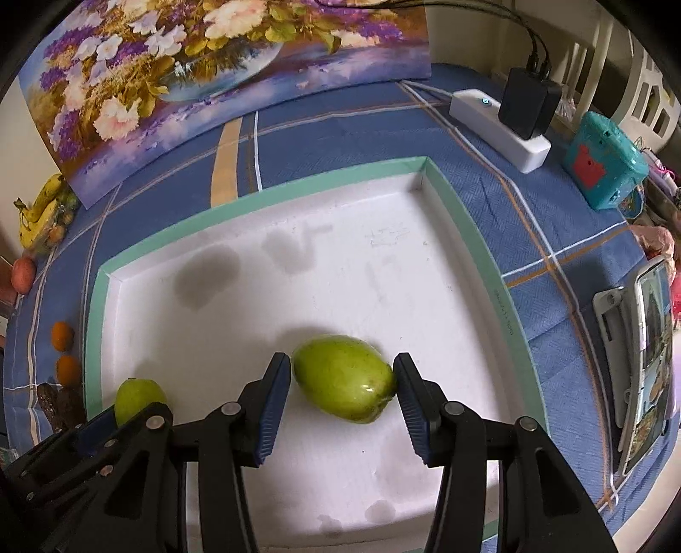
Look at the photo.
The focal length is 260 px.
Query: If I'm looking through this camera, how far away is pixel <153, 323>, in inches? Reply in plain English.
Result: From the lens, pixel <153, 323> is about 6.3 inches away.
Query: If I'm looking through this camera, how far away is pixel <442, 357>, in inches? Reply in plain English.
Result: From the lens, pixel <442, 357> is about 5.2 inches away.
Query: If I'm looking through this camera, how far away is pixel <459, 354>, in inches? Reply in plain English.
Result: From the lens, pixel <459, 354> is about 5.1 inches away.
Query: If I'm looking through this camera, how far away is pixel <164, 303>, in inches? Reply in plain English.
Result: From the lens, pixel <164, 303> is about 6.5 inches away.
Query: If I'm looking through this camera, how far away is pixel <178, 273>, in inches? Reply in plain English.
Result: From the lens, pixel <178, 273> is about 6.8 inches away.
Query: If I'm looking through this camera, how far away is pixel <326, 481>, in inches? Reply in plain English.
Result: From the lens, pixel <326, 481> is about 4.4 inches away.
